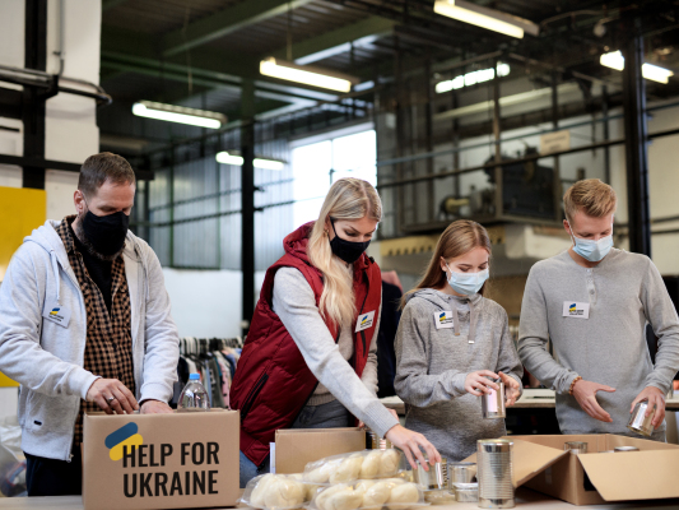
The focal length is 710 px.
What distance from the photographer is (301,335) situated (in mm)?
1742

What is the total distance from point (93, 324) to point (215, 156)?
11383 millimetres

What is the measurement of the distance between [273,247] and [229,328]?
1936 mm

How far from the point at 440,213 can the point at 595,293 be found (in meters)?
10.3

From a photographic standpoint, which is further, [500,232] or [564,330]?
[500,232]

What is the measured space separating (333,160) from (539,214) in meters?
4.11

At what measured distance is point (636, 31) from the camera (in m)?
8.16

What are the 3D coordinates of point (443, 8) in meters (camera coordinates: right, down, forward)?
(0.99, -2.34, 6.75)

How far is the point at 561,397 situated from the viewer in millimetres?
2300

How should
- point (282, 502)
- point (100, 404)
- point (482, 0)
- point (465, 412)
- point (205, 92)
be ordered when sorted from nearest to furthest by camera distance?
point (282, 502) → point (100, 404) → point (465, 412) → point (482, 0) → point (205, 92)

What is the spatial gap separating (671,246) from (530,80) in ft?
11.6

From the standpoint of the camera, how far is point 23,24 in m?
4.59

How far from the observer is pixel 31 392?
198cm

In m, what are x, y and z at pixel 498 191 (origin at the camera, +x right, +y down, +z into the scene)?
(2.51, -0.99, 11.22)

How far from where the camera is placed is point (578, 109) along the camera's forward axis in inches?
483

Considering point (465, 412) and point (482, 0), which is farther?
point (482, 0)

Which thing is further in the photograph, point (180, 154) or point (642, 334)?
point (180, 154)

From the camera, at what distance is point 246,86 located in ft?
42.6

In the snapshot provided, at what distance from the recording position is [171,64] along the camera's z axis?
39.6 ft

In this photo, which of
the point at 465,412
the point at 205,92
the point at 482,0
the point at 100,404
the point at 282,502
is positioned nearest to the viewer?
the point at 282,502

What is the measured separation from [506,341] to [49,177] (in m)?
3.55

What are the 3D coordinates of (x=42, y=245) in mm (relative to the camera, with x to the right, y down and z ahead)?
(-839, -27, 2027)

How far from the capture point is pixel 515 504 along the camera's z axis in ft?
5.16
